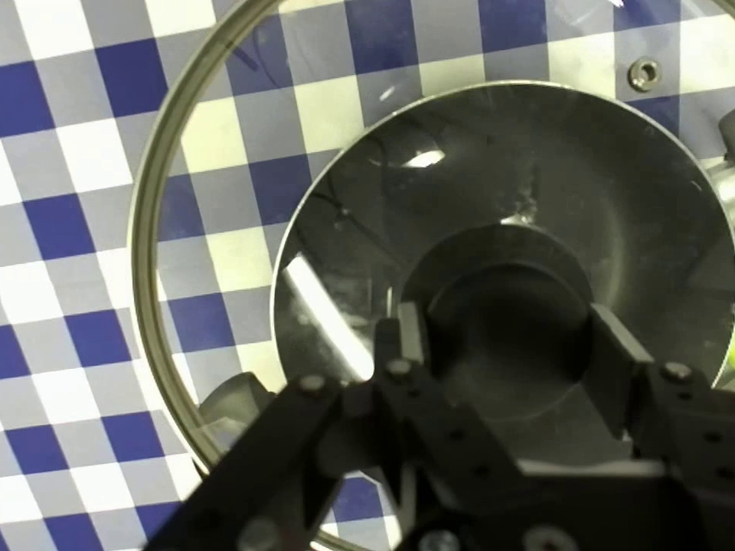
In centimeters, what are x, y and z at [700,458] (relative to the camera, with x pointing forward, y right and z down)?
(8.9, 5.4, 3.0)

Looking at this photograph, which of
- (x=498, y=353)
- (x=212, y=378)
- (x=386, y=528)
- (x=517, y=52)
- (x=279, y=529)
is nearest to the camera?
(x=279, y=529)

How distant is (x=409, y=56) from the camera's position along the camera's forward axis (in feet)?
1.156

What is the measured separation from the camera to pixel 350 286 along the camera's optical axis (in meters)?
0.206

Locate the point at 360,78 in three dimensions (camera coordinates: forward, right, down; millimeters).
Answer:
(358, -4, -126)

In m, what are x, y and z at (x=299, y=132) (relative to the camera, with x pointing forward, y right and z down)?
(0.372, -0.044, -0.094)

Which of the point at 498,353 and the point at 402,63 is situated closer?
the point at 498,353

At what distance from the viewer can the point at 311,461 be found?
10.4cm

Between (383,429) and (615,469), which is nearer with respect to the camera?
(615,469)

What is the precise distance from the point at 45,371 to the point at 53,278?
78 mm

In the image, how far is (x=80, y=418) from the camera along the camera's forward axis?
453 millimetres

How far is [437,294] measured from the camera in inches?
6.25

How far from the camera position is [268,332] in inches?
16.41

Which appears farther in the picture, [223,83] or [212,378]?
[212,378]

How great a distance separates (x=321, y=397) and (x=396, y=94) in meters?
0.285

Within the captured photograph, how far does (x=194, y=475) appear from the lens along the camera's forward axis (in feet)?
1.519

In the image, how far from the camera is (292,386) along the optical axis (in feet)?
0.385

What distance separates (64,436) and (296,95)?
1.071 feet

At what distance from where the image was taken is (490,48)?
347mm

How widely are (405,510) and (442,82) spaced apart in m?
0.300

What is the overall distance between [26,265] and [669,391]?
430mm

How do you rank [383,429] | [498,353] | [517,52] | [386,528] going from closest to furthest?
[383,429], [498,353], [517,52], [386,528]

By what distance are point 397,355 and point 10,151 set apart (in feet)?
1.202
